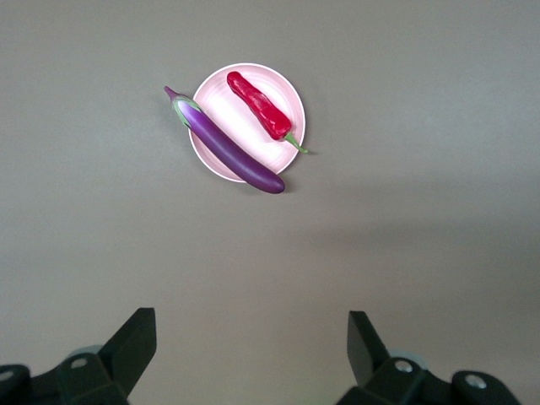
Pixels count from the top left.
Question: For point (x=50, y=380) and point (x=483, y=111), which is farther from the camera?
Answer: Farther: point (x=483, y=111)

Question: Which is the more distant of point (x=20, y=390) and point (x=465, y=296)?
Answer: Point (x=465, y=296) lies farther out.

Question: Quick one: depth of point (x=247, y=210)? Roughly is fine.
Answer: Depth: 60 centimetres.

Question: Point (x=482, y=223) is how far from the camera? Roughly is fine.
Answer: Somewhere near 60 centimetres.

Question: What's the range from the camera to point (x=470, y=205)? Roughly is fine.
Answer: Its depth is about 60 centimetres.

